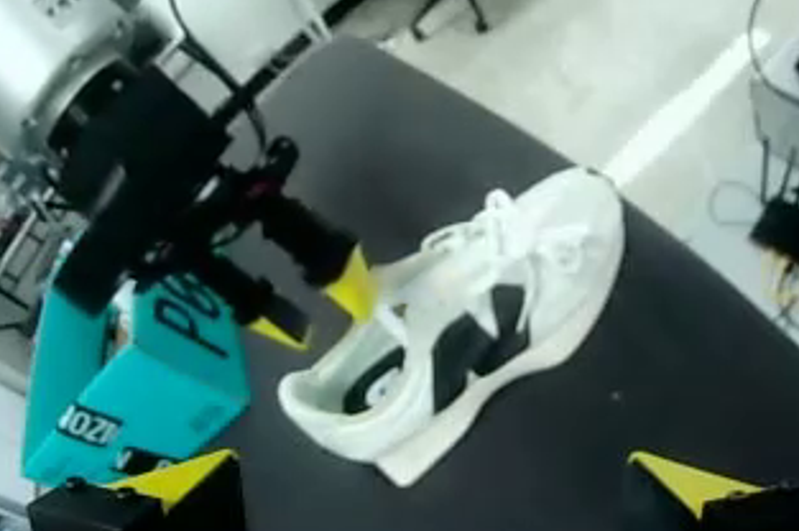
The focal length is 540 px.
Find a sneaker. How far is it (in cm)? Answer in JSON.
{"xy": [473, 315], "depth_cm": 36.4}
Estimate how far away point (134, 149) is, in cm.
21.5
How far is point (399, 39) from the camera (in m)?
2.566
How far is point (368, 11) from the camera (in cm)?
301.8
